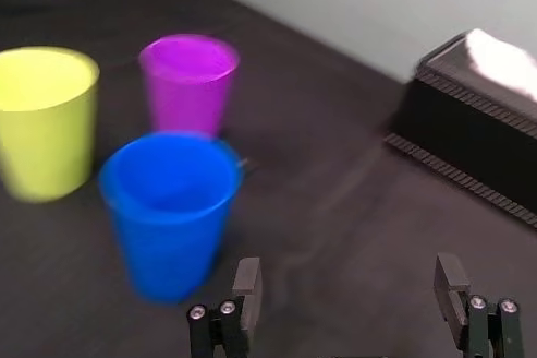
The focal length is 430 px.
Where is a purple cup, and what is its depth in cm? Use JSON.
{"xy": [187, 68], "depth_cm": 34.6}
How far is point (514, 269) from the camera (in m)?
0.336
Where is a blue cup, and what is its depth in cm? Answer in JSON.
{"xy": [170, 183], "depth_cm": 25.8}
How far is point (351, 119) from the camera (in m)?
0.452
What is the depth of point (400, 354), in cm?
25.6
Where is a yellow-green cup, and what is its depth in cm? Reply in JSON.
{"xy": [32, 95], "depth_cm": 27.6}
